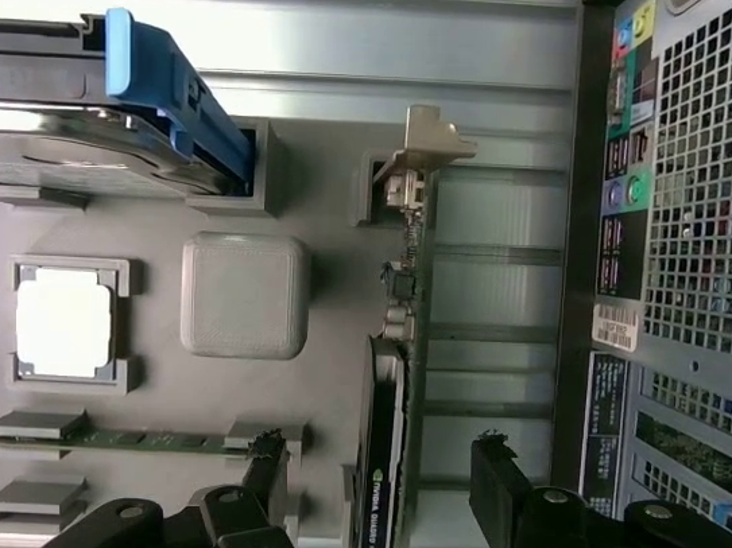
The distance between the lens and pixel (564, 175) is 27cm.
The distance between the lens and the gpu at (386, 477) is 19cm.
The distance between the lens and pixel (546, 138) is 27cm.
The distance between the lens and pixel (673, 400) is 22cm.
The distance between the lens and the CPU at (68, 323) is 24cm.
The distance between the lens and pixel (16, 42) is 11cm.
